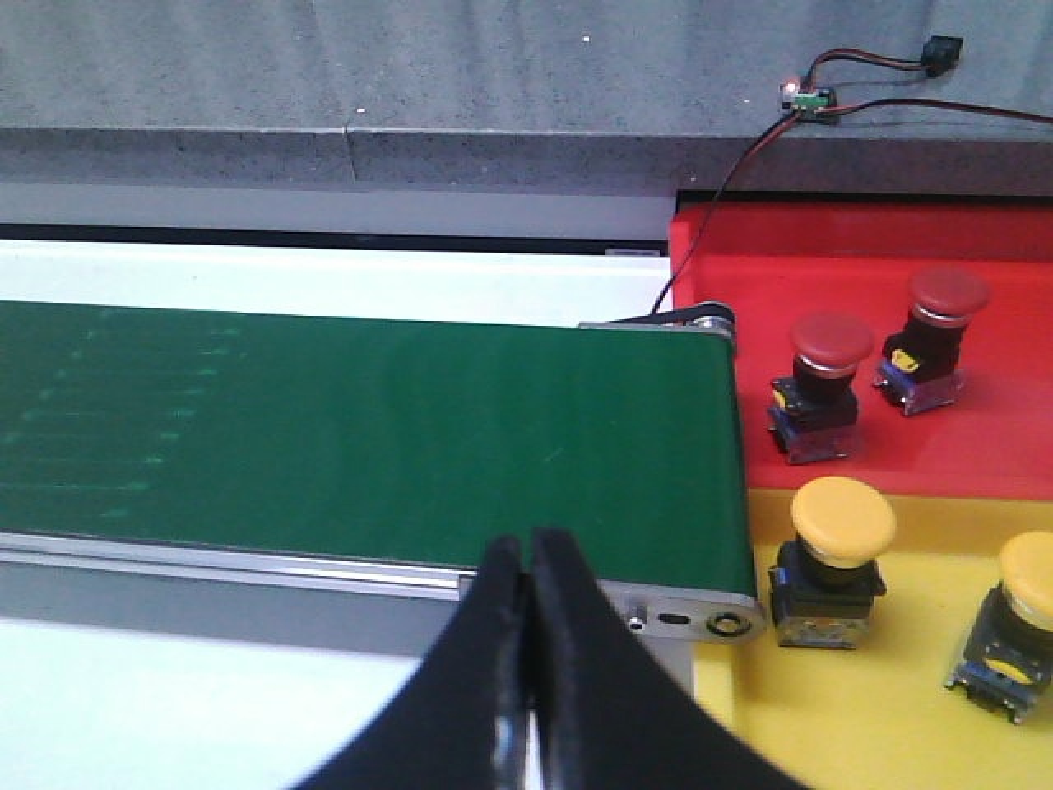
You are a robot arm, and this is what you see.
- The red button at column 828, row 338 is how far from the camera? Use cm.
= 39.1
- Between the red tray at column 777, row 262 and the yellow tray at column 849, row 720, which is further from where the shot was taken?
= red tray
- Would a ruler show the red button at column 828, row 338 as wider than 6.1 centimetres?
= No
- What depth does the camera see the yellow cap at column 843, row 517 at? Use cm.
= 31.2
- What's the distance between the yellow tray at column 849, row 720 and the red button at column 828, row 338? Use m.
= 0.169
